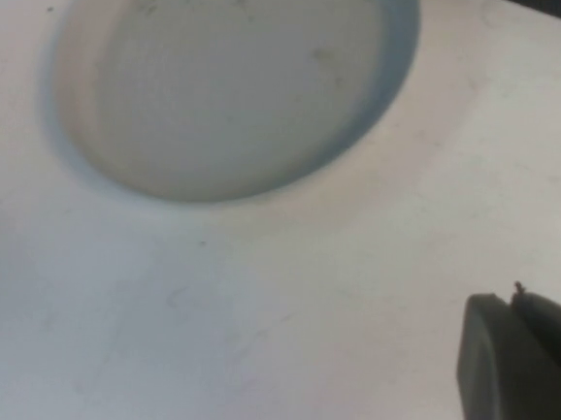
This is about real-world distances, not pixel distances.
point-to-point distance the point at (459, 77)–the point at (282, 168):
0.096 metres.
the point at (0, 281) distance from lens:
0.287 metres.
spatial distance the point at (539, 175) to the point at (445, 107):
0.054 metres.
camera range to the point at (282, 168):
0.283 metres.
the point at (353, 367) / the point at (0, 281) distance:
0.176 metres.
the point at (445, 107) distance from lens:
0.282 metres.
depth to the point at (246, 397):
0.243 metres.
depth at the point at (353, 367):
0.240 metres.
